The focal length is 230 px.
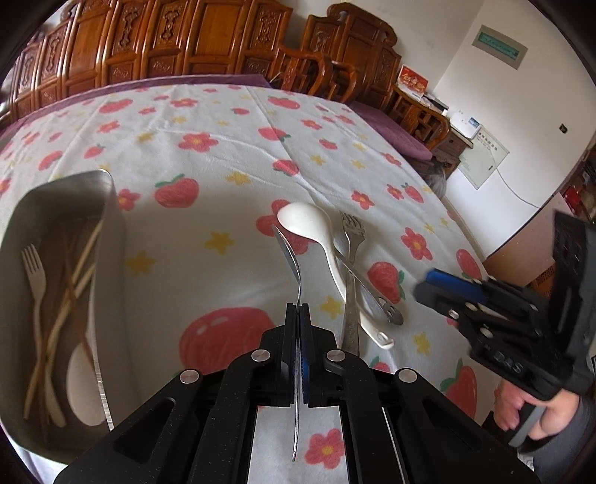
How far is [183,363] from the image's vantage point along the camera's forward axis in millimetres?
127

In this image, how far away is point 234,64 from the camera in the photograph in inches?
31.68

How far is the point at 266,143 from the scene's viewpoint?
1.007ft

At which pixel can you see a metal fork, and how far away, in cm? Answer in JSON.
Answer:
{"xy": [352, 238], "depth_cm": 23.0}

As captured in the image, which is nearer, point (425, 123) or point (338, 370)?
point (338, 370)

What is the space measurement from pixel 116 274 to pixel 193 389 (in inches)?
4.65

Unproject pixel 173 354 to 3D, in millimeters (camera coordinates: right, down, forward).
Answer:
(-84, 69, 128)

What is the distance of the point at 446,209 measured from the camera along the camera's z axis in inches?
15.51

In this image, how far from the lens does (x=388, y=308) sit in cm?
20.3

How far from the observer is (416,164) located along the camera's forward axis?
1001mm

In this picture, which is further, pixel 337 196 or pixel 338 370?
pixel 337 196

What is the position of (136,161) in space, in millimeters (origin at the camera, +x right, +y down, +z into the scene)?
(-196, -111, 211)

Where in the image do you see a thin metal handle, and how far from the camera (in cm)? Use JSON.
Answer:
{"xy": [387, 311], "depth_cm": 20.3}

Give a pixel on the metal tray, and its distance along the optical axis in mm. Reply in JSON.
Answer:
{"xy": [108, 231], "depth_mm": 115}

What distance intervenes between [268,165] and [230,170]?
52mm

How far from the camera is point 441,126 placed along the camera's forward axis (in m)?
0.939

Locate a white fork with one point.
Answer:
(35, 268)

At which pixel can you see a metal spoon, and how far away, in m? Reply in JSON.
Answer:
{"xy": [289, 257], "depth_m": 0.204}

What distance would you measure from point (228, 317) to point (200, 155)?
205 millimetres

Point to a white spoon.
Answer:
(80, 376)

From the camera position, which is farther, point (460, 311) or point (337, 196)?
point (337, 196)

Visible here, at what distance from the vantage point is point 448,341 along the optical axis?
8.18 inches

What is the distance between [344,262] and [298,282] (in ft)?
0.167
